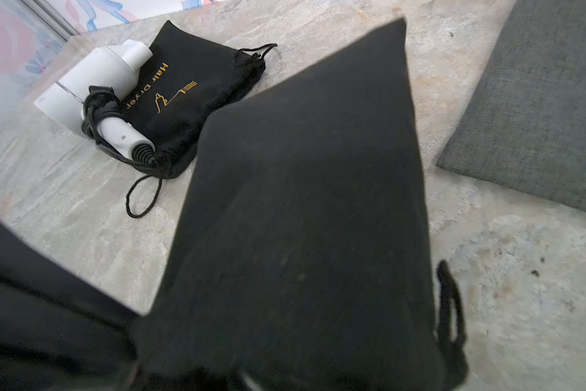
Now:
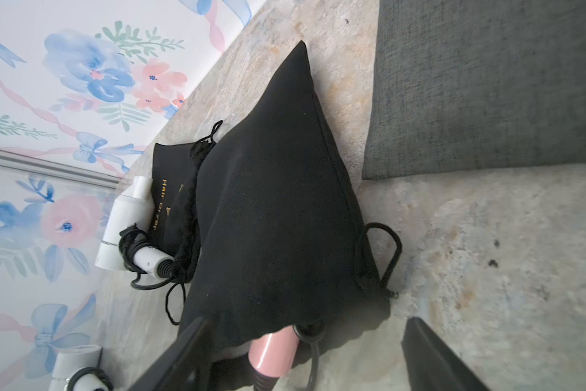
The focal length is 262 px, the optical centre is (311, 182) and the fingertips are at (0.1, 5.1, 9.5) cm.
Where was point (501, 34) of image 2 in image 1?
out of view
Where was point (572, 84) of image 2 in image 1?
out of view
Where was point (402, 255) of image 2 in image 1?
[453, 241]
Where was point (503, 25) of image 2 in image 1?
out of view
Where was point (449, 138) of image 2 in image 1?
[539, 166]
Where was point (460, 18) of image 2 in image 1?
[573, 86]
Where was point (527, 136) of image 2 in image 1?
out of view
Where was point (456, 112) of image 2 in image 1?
[555, 149]
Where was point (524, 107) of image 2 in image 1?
out of view
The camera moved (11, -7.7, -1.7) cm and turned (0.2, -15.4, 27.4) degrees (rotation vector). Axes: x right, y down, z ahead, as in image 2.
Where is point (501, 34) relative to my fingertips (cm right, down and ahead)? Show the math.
Same point in image 1: out of view, so can't triangulate
Estimated depth: about 16.0 cm
Right of the camera: about 11.7 cm
Down from the camera: about -8.5 cm
From the fingertips = (right, down, depth) - fingertips = (11.7, -8.5, 16.0) - (0.1, 5.1, 9.5) = (11.6, -13.6, 6.5) cm
If I closed now, would that point be between the fingertips? no
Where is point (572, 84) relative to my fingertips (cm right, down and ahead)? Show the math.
Same point in image 1: out of view, so can't triangulate
Estimated depth: about 13.5 cm
Right of the camera: about 13.5 cm
Down from the camera: about -4.7 cm
From the fingertips = (right, down, depth) - fingertips = (13.5, -4.7, 13.5) - (0.1, 5.1, 9.5) = (13.4, -9.8, 4.0) cm
If I closed now, would that point be between the fingertips? no
